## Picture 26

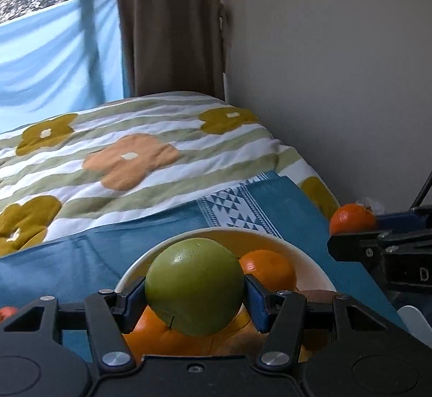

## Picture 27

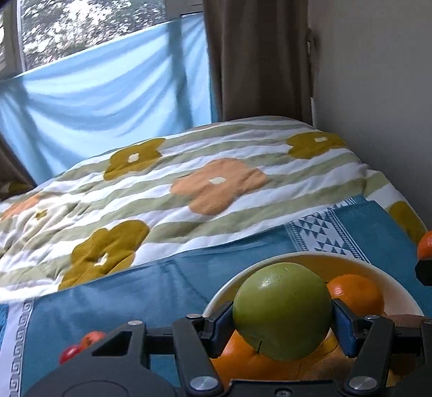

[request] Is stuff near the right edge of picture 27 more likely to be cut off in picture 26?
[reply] No
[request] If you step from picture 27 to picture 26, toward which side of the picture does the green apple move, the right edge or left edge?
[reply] Left edge
